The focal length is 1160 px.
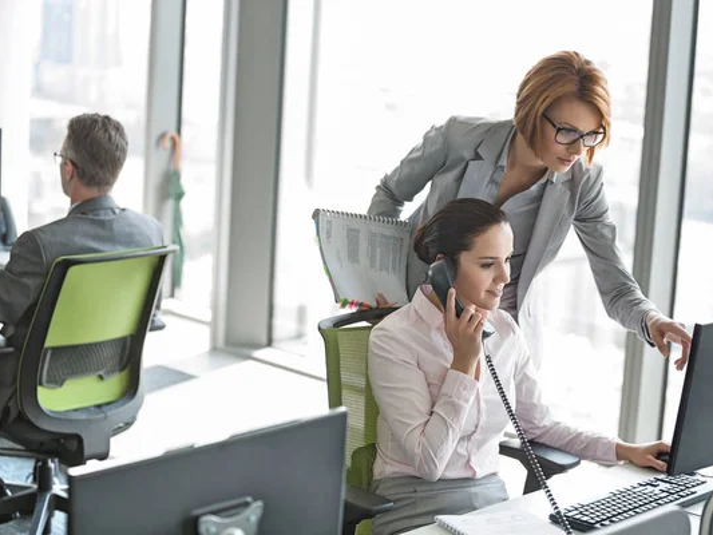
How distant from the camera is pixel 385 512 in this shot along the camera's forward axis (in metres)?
2.36

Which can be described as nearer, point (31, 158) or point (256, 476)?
point (256, 476)

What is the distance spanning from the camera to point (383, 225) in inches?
114

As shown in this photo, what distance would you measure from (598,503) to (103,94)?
463 centimetres

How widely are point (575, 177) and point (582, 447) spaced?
0.70m

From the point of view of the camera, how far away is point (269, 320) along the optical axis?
5.72 meters

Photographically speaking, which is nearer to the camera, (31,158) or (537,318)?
(537,318)

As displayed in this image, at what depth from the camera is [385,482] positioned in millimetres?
2412

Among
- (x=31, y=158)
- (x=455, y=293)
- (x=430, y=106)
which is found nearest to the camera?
(x=455, y=293)

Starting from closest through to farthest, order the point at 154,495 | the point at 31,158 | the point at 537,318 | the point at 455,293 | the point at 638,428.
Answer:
the point at 154,495
the point at 455,293
the point at 537,318
the point at 638,428
the point at 31,158

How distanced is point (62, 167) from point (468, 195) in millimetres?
1220

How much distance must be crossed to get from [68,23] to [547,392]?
3.34 meters

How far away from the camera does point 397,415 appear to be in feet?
7.73

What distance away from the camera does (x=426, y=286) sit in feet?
8.21

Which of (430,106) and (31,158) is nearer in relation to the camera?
(430,106)

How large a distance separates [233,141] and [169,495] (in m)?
4.24

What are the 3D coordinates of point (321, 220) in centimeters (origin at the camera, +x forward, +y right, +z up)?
(281, -8, 11)

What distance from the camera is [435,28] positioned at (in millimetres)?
4856

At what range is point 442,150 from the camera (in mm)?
3031

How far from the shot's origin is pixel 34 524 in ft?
11.0

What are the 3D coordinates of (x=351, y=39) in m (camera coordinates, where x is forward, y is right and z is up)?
(5.26, -0.02, 1.03)

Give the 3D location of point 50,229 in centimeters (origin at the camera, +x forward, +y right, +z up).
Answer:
(313, -83, 10)

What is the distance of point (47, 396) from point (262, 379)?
7.21 feet
